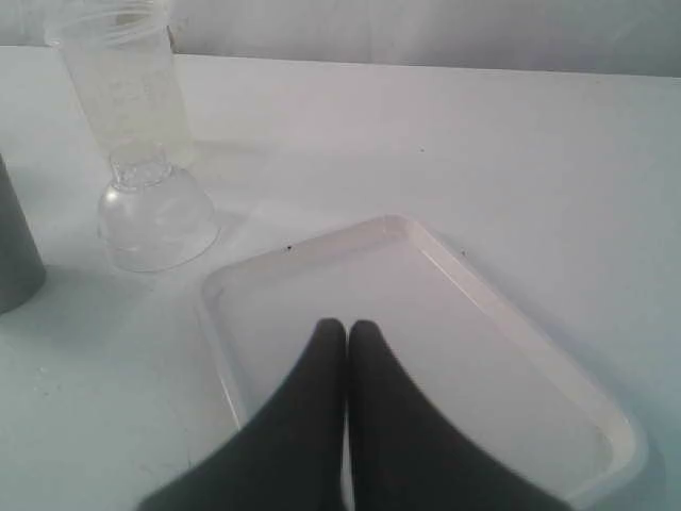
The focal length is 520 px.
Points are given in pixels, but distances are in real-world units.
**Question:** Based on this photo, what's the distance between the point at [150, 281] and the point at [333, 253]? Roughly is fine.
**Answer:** roughly 137 millimetres

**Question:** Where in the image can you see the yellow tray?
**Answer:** I don't see any yellow tray in this image.

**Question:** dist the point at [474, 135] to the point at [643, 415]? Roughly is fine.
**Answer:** roughly 342 millimetres

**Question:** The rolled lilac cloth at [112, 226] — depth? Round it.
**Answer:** This photo doesn't show any rolled lilac cloth.

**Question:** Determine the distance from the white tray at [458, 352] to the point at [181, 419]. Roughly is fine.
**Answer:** roughly 164 millimetres

